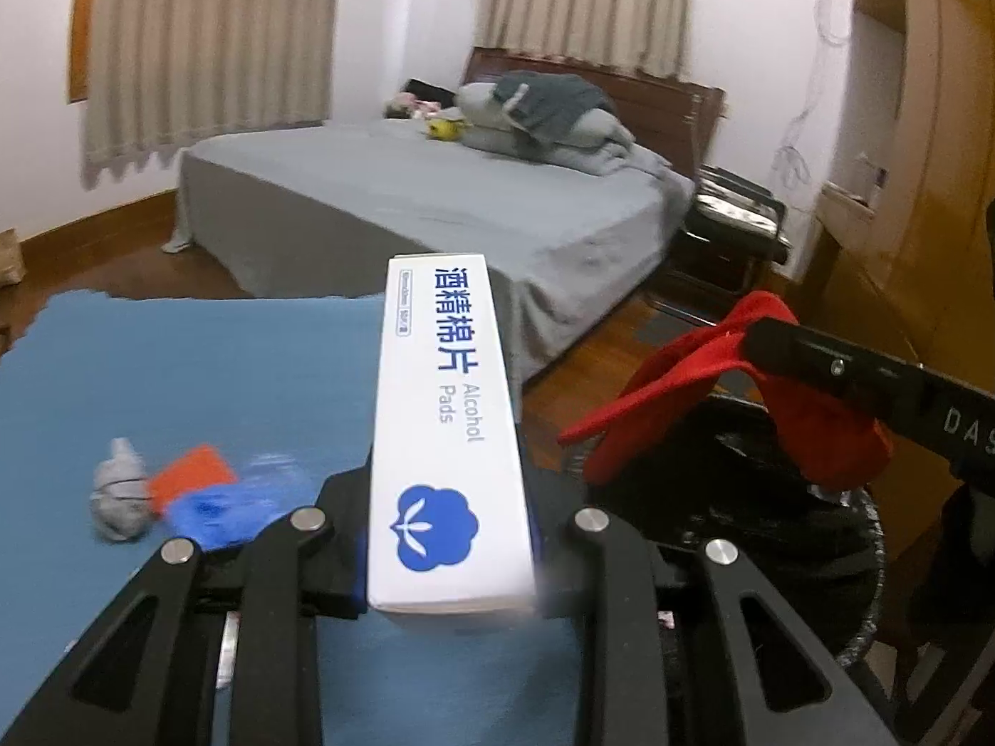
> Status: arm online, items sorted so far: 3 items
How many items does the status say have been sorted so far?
The status says 3 items have been sorted so far.
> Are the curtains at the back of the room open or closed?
Closed
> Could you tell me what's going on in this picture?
A black gripper holds up a small white box over a blue surface in a bedroom, with a bed behind it and a red cloth hanging from another arm above a black-lined bin.
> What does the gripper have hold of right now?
A white box of alcohol pads
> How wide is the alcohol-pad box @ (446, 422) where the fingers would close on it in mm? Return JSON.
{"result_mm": 29}
